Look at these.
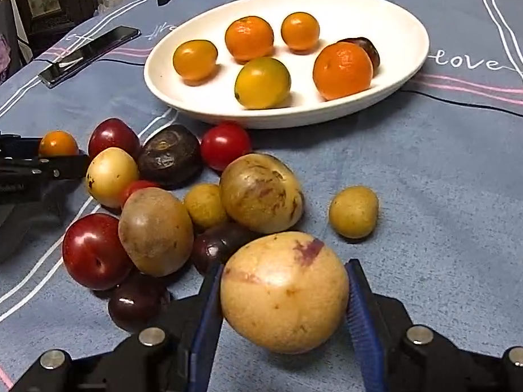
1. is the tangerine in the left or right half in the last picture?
right
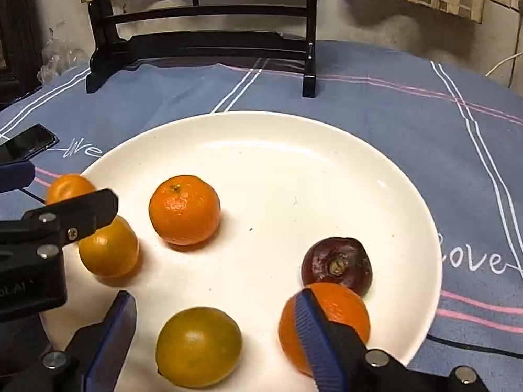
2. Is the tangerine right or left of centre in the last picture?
left
